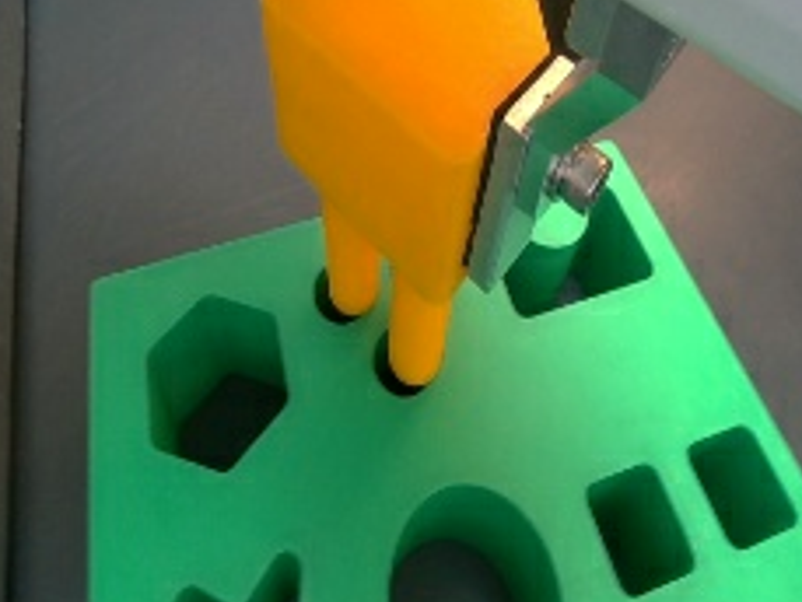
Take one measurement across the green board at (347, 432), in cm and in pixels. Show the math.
Physical span ≈ 23.6 cm
Edge pixels: (92, 432), (775, 432)
Span in the image = 775 - 92 = 683 px
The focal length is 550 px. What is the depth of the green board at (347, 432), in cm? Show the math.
Distance = focal length · physical span / span in the image = 550 · 23.6 / 683 = 19.0 cm
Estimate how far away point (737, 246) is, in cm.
28.8
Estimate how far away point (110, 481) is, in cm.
17.8
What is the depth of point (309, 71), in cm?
12.8
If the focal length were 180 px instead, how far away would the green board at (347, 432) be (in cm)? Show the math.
Distance = focal length · physical span / span in the image = 180 · 23.6 / 683 = 6.2 cm
